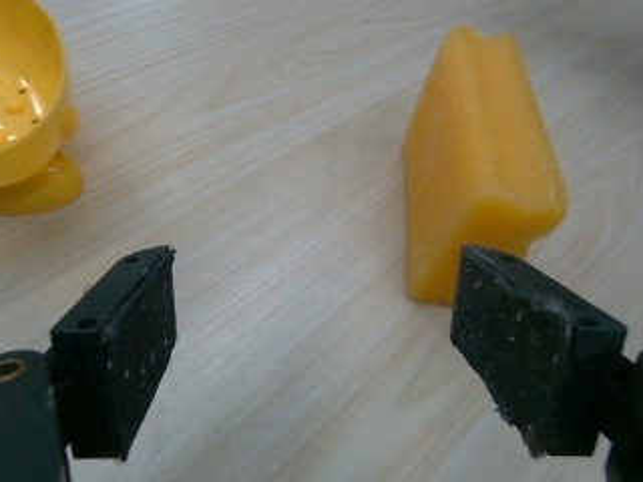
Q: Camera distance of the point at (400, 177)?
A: 10 inches
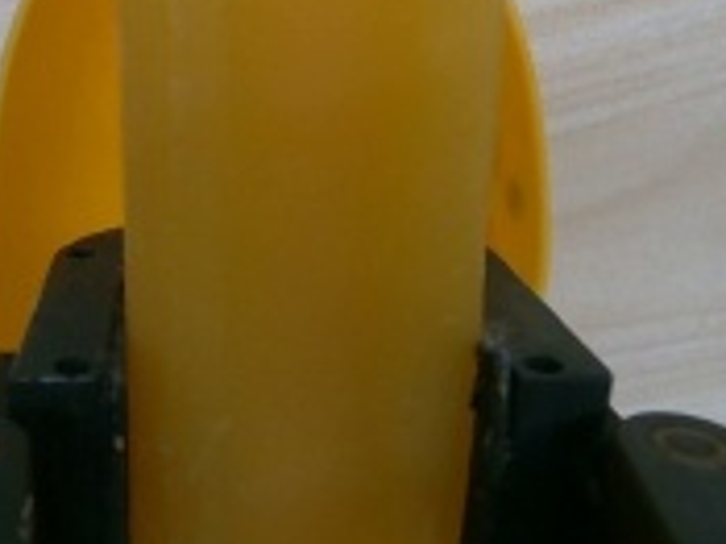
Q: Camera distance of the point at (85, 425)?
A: 3 inches
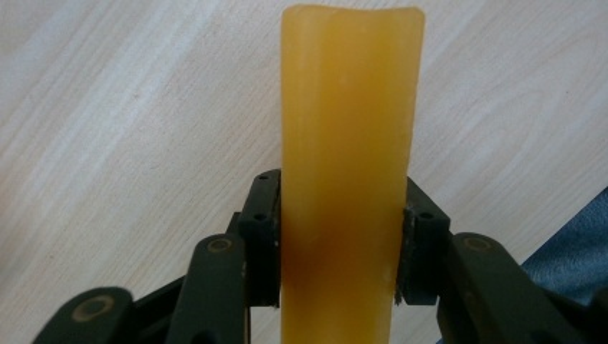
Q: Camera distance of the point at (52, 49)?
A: 5 inches
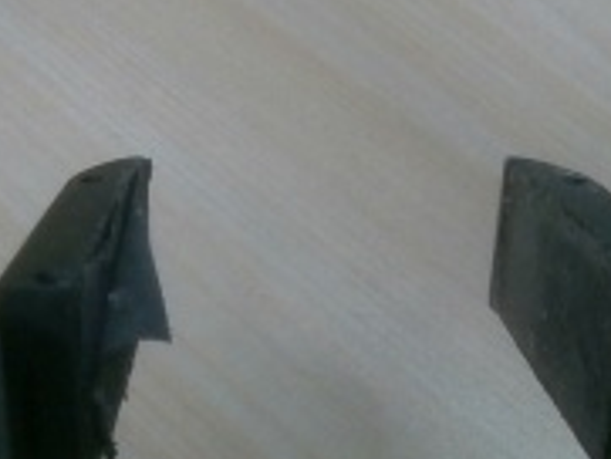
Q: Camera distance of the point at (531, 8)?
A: 8 inches
